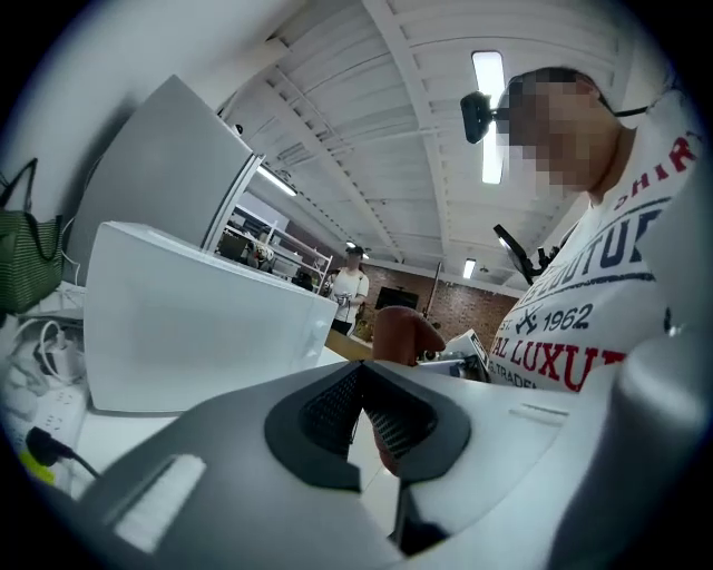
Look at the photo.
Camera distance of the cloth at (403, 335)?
Approximately 15.2 centimetres.
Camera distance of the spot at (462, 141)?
Approximately 131.4 centimetres.
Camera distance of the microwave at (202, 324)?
Approximately 18.3 centimetres.
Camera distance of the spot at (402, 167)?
Approximately 205.2 centimetres.
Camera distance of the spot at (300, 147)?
Approximately 217.6 centimetres.
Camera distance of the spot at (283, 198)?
Approximately 374.2 centimetres.
